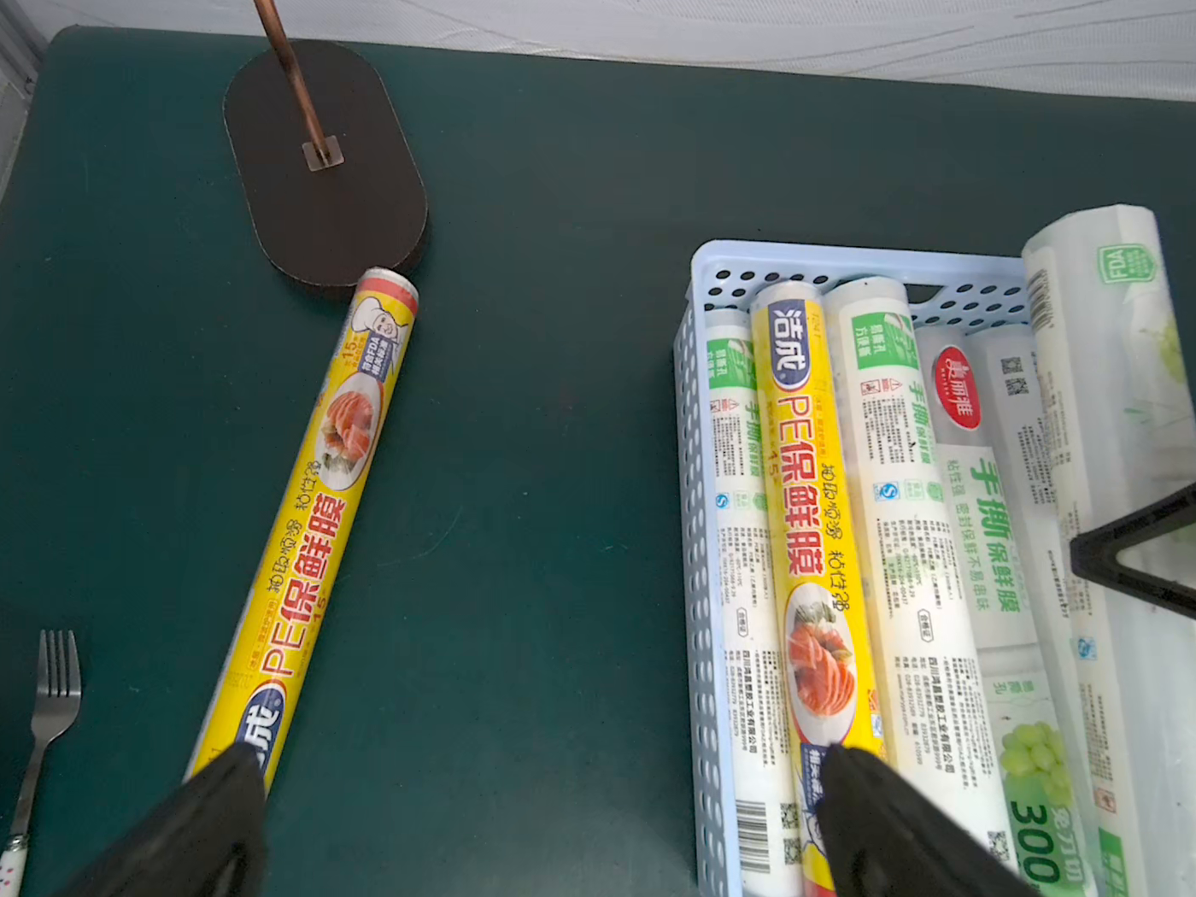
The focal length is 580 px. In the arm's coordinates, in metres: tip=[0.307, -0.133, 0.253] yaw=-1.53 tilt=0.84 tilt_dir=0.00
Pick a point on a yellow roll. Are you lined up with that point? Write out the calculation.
Yellow roll: at (809, 536)
Where the gripper would land if lowered straight down: (531, 721)
Error right in the image: about 0.135 m
Error up in the image: about 0.081 m
Image right, in the arm's axes = (cos(yaw), sin(yaw)) = (cos(-1.53), sin(-1.53)) = (0.041, -0.999)
Image up, in the arm's axes = (-sin(yaw), cos(yaw)) = (0.999, 0.041)
Move = error right * image right + error up * image up = 0.135 * (0.041, -0.999) + 0.081 * (0.999, 0.041) = (0.086, -0.132) m
Target = tip + move = (0.307, -0.133) + (0.086, -0.132) = (0.393, -0.265) m
Distance to move = sqrt(0.086^2 + (-0.132)^2) = 0.158 m
Lined up (within 0.02 m)? 0.158 >= 0.02, so no
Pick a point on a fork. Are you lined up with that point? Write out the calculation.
Fork: at (46, 732)
Where the gripper would land if lowered straight down: (531, 721)
Error right in the image: about -0.260 m
Error up in the image: about -0.004 m
Image right, in the arm's axes = (cos(yaw), sin(yaw)) = (cos(-1.53), sin(-1.53)) = (0.041, -0.999)
Image up, in the arm's axes = (-sin(yaw), cos(yaw)) = (0.999, 0.041)
Move = error right * image right + error up * image up = -0.260 * (0.041, -0.999) + (-0.004) * (0.999, 0.041) = (-0.015, 0.260) m
Target = tip + move = (0.307, -0.133) + (-0.015, 0.260) = (0.292, 0.127) m
Distance to move = sqrt((-0.015)^2 + 0.260^2) = 0.260 m
Lined up (within 0.02 m)? 0.260 >= 0.02, so no
